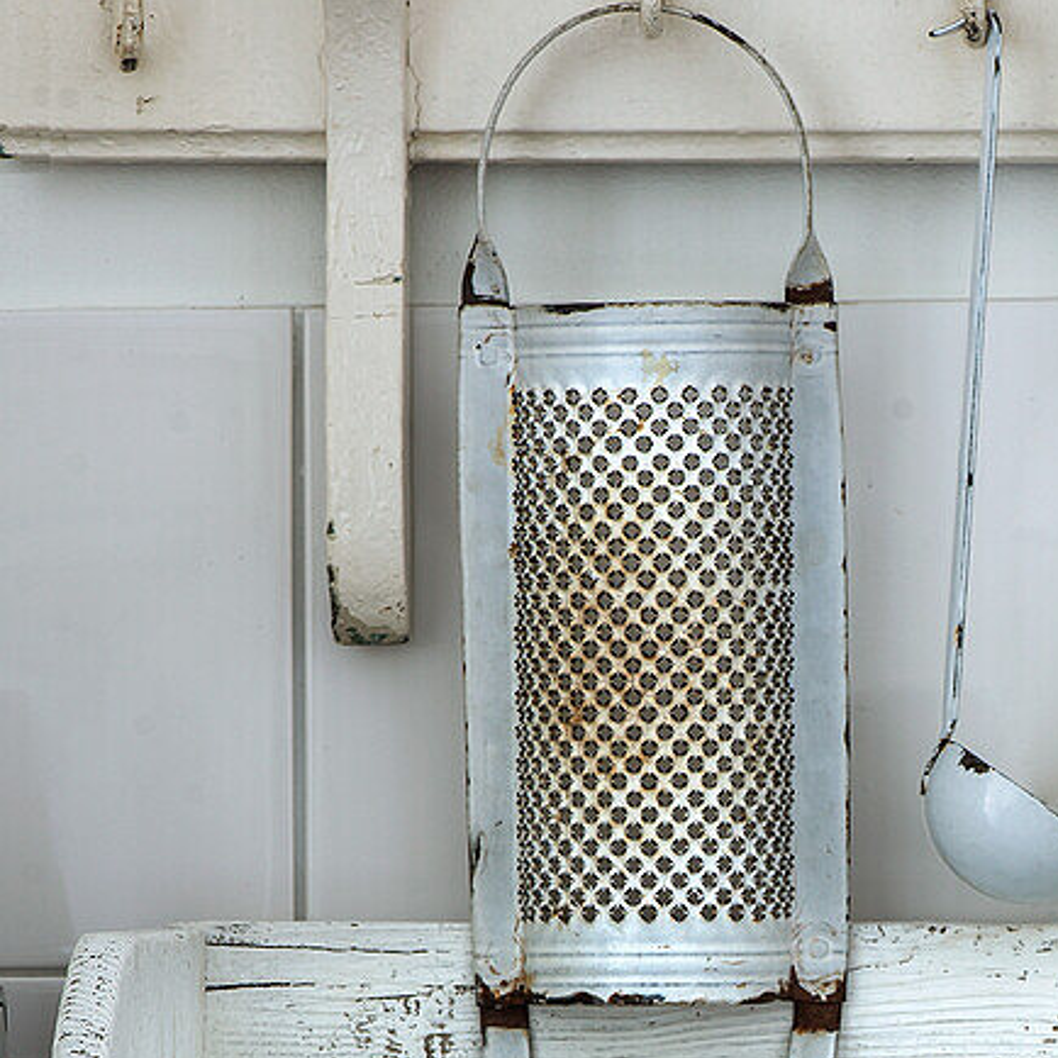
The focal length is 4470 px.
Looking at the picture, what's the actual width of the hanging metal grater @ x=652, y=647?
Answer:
about 0.12m
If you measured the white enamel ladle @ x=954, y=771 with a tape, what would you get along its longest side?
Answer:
about 0.28m
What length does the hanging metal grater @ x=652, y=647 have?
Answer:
about 0.31m
